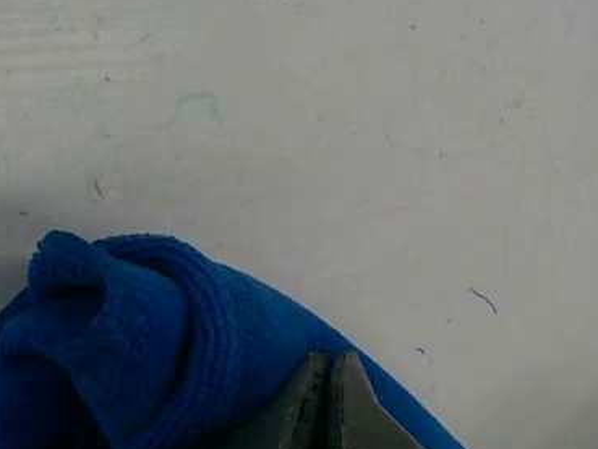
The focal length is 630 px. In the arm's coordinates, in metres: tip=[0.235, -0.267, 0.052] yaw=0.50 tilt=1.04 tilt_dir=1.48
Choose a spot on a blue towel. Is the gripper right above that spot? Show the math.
Blue towel: pixel (135, 344)
Where the gripper would land: (226, 336)
Gap right in the picture ≈ -0.053 m
Gap up in the picture ≈ 0.012 m
Picture right, in the arm's axes = (cos(yaw), sin(yaw)) = (cos(0.50), sin(0.50)) = (0.878, 0.479)
Picture up, in the arm's axes = (-sin(yaw), cos(yaw)) = (-0.479, 0.878)
Move = gap right · picture right + gap up · picture up = -0.053 · (0.878, 0.479) + 0.012 · (-0.479, 0.878) = (-0.052, -0.015) m
Target = tip + move = (0.235, -0.267) + (-0.052, -0.015) = (0.183, -0.282) m
Length of the move = √((-0.052)² + (-0.015)²) = 0.054 m
Lined up (within 0.02 m)? 0.054 ≥ 0.02, so no
